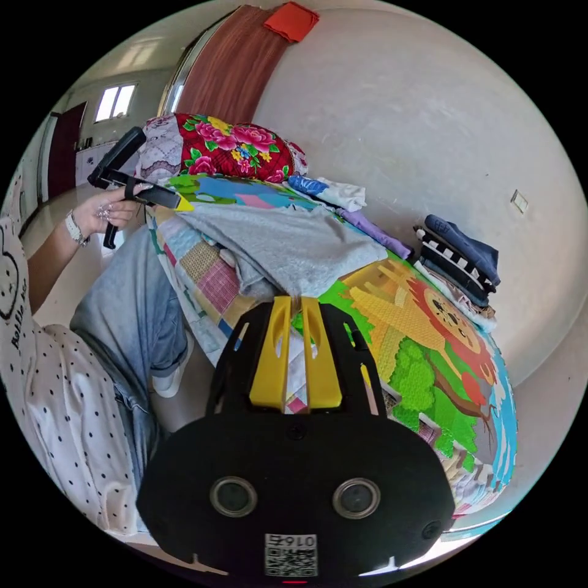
> Tell me the distance from the camera to the spot at pixel [180, 349]. (in inches) Leave out the unit.
27.1
> What's the depth of the spot at pixel [261, 147] in this frame? (in inches) Leave out the unit.
36.5
> distance from camera to the spot at pixel [424, 167]? (in inches) Leave out the unit.
32.2
> Quick one: the spot at pixel [397, 414] nearer the lens than the spot at pixel [411, 315]?
yes
> Find the depth of the spot at pixel [226, 332]. (in inches) Leave out the unit.
11.7
> What distance separates the spot at pixel [214, 190] from the camera? (in inches) Leave out the unit.
23.0
> What's the length of the vector from the spot at pixel [261, 147] to the spot at pixel [214, 190]? (in inches) Leave out the unit.
28.3
